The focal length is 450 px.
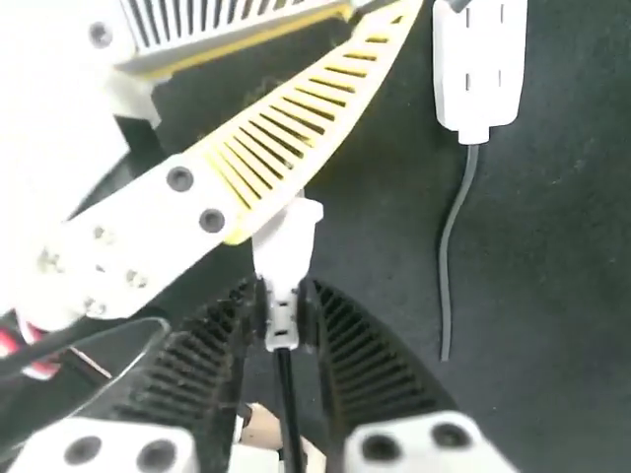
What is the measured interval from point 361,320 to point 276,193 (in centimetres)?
3.8

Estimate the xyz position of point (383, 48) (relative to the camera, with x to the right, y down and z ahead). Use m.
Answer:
(0.017, -0.042, 0.103)

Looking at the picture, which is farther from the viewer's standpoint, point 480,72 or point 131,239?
point 480,72

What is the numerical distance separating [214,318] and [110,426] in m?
0.04

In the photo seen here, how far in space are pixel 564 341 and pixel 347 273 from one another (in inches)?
4.95

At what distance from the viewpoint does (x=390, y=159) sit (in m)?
0.20

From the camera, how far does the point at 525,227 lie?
0.22 m

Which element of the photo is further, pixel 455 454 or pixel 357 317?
pixel 357 317

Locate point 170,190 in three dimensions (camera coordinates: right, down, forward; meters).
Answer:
(-0.029, -0.008, 0.092)

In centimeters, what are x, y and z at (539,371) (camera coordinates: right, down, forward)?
(13.0, 8.0, 25.5)

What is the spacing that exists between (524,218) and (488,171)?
0.101ft

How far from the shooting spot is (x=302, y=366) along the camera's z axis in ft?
0.85

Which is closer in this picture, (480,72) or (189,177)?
(189,177)

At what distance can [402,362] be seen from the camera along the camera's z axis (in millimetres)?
96

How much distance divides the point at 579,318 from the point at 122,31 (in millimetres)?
248

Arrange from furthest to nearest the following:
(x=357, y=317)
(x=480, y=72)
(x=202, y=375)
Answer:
(x=480, y=72), (x=357, y=317), (x=202, y=375)

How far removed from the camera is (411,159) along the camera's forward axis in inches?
8.02

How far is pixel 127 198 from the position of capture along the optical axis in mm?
90

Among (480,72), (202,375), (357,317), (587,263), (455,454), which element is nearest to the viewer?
(455,454)

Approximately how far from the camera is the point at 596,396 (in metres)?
0.26

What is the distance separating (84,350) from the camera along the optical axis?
0.26m

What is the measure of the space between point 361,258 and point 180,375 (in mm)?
146

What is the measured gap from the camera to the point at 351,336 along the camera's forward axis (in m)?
0.11
